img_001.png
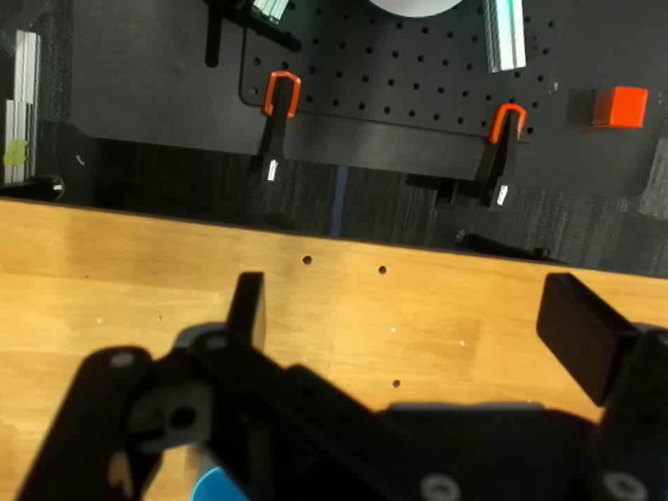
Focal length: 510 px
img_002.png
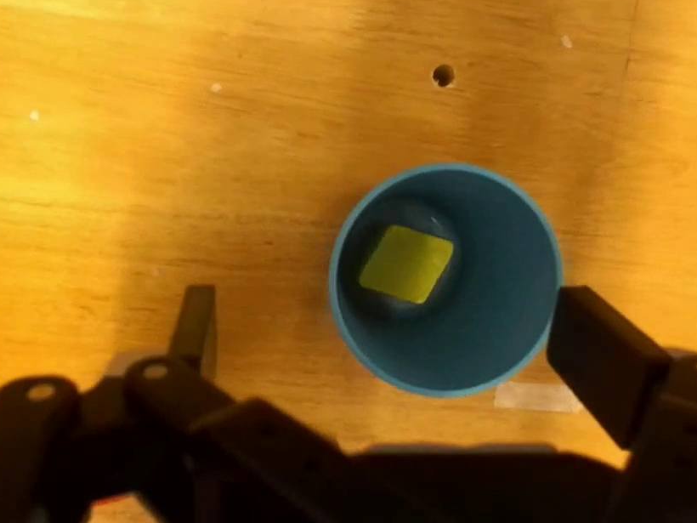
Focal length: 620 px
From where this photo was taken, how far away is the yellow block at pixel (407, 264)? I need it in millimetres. 266
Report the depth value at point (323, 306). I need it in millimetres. 285
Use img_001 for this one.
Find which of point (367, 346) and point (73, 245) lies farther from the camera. point (367, 346)
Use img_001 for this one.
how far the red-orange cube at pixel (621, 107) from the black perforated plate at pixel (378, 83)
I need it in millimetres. 253
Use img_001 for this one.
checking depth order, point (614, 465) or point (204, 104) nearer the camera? point (614, 465)
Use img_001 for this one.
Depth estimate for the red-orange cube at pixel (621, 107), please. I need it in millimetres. 534
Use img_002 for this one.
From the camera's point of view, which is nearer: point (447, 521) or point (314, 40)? point (447, 521)
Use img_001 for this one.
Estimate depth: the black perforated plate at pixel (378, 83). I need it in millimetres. 500
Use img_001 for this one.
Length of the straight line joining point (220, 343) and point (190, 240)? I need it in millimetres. 409
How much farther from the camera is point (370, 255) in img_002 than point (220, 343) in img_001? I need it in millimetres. 155
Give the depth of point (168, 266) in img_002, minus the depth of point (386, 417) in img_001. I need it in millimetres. 185
